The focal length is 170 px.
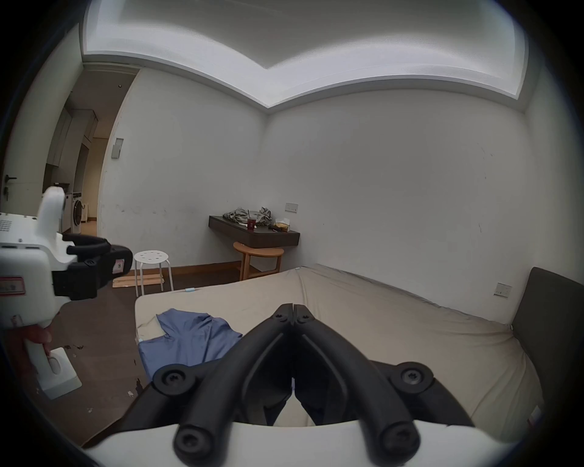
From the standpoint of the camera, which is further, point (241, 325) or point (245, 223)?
point (245, 223)

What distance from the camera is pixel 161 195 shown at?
1.48 meters

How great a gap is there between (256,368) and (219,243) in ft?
7.53

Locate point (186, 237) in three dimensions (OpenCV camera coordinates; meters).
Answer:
(-1.240, 0.041, 1.798)

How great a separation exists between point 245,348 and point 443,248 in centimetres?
146.8

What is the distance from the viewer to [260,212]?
2047 mm

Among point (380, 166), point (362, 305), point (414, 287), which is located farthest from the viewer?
point (380, 166)

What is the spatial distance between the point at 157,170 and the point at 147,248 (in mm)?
841

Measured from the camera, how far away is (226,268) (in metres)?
2.30

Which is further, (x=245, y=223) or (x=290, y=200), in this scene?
(x=290, y=200)

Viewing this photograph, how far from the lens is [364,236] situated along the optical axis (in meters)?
1.40

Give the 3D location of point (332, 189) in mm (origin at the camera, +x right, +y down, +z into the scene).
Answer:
(386, -428, 1590)

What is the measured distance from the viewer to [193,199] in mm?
1776

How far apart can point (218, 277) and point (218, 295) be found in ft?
4.39

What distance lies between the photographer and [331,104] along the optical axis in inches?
61.04

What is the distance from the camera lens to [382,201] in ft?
4.23

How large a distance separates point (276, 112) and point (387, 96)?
1.54 m

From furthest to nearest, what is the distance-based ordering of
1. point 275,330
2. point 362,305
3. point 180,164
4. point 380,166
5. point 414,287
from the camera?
point 180,164, point 380,166, point 414,287, point 362,305, point 275,330

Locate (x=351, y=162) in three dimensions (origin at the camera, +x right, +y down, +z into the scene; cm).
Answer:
(55.2, -66.0, 145.8)

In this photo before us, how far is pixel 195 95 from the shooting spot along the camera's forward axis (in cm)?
138.8

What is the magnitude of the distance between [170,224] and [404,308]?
7.495ft

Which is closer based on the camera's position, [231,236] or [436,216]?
[436,216]

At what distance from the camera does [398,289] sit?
117.2 centimetres
